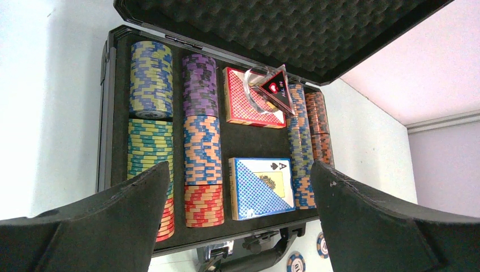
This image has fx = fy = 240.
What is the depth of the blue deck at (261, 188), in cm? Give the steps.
Physical span ≈ 6.5 cm
Opposite edges: (259, 158), (264, 216)
Apparent span = √((264 − 259)² + (216 − 158)²) = 58 px
Depth = focal length × physical span / apparent span = 240 × 6.5 / 58 = 26.9 cm
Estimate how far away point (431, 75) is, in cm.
55.5
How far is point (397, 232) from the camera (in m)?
0.066
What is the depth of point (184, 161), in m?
0.233
